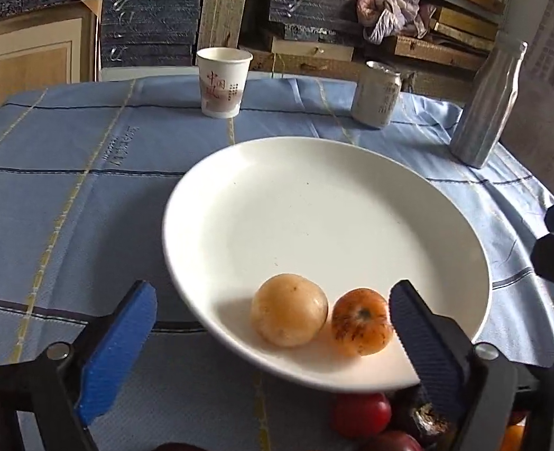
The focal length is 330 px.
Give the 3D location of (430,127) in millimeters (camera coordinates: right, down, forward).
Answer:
(271, -166, 508)

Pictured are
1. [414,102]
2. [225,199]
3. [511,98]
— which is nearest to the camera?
[225,199]

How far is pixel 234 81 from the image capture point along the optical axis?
1.245ft

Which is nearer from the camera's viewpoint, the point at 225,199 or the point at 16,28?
the point at 225,199

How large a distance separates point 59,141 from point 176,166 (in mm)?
165

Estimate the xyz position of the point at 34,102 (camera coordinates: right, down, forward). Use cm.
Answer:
(-37.9, -18.3, 37.6)

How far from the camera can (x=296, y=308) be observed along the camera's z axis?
0.175 meters

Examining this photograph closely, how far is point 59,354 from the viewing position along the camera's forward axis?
67 mm

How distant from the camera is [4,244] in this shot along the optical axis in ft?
0.662

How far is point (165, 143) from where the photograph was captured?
347 mm

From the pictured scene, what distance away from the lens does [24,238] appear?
21.2cm

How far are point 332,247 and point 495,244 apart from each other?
20.0 cm

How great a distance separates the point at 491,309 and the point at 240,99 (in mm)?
383

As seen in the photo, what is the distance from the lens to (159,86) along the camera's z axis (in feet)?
1.470

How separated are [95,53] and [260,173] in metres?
1.037

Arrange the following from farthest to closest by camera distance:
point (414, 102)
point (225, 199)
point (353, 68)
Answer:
point (353, 68)
point (414, 102)
point (225, 199)

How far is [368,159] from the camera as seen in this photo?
32.7 cm

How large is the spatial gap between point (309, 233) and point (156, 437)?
193 millimetres

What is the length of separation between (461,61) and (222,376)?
61.25 inches

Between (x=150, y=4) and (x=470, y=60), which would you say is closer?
(x=150, y=4)

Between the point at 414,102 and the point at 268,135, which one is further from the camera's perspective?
the point at 414,102

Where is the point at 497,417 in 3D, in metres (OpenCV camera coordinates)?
(0.046, 0.042, 0.048)

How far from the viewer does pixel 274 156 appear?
1.027 feet
